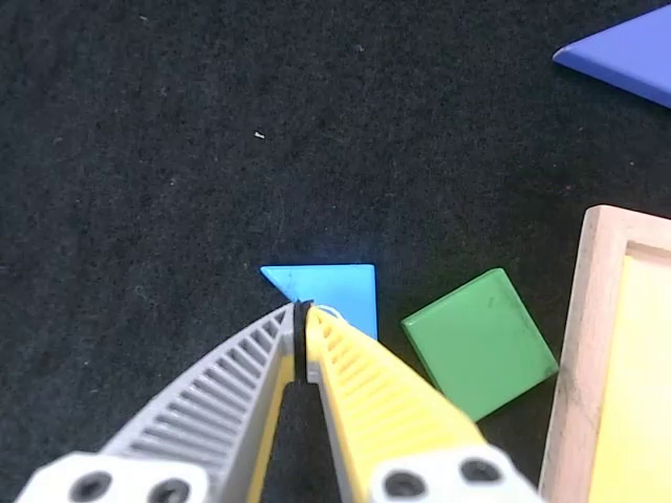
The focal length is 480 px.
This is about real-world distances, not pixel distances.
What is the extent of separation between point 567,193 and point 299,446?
0.117 m

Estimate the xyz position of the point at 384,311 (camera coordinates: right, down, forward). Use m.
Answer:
(0.019, 0.020, 0.147)

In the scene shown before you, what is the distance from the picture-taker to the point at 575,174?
157mm

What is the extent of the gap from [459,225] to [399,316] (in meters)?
0.035

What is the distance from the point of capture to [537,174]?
6.16 inches

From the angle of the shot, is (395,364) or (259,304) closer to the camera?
(395,364)

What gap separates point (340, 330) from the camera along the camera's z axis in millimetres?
119

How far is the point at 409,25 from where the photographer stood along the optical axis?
161mm

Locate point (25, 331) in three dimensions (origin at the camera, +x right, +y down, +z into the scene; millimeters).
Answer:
(-88, 25, 141)

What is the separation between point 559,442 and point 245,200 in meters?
0.119

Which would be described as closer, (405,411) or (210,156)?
(405,411)

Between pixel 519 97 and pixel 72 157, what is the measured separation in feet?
0.476

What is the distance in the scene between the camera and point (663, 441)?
146 millimetres

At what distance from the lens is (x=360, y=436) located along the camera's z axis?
0.282 feet

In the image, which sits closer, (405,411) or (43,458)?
(405,411)

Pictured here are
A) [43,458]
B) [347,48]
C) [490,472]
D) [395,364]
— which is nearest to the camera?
[490,472]

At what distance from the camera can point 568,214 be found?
155mm

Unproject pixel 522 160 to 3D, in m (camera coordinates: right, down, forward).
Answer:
(0.065, -0.028, 0.157)

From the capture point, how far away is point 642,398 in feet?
0.482

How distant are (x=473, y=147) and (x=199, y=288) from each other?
0.098 m

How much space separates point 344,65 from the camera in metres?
0.158

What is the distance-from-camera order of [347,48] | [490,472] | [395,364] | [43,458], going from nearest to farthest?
1. [490,472]
2. [395,364]
3. [43,458]
4. [347,48]
